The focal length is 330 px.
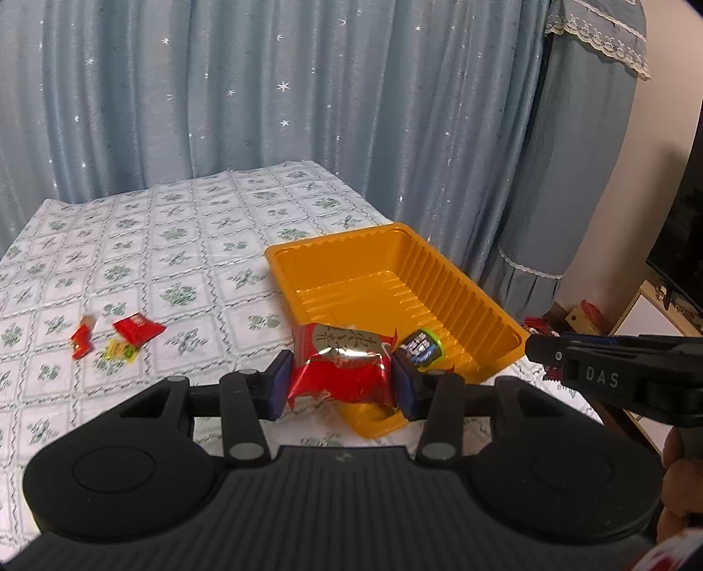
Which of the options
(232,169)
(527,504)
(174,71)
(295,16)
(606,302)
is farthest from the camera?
(606,302)

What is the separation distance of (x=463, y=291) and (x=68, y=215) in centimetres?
84.9

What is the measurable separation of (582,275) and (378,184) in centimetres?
114.2

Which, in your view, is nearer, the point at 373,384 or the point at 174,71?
the point at 373,384

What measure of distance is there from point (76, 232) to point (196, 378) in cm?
49.3

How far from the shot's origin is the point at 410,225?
1.395 meters

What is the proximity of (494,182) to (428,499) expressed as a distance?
1.471 meters

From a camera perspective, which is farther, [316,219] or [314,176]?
[314,176]

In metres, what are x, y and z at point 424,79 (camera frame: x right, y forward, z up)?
(0.256, 0.869, 0.621)

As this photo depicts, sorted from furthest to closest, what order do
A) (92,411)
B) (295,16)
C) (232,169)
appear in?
(232,169) > (295,16) > (92,411)

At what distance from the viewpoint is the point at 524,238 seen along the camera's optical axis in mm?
1201

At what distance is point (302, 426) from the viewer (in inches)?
11.52

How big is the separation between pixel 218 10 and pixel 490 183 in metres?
1.224

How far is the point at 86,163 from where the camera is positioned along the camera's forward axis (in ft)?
2.028

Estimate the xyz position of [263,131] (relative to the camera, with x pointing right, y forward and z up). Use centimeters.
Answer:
(-21.3, 81.0, 39.7)

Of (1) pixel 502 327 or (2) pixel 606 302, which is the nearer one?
(1) pixel 502 327

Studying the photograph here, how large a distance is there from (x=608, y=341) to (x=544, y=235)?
1.256 m

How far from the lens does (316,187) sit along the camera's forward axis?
2.361 feet

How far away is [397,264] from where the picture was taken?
493 millimetres

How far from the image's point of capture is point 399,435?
0.953 ft

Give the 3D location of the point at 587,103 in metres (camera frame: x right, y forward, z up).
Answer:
(0.879, 0.803, 0.626)

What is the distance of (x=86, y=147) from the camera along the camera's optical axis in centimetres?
60.0

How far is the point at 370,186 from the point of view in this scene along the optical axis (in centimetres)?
112.1
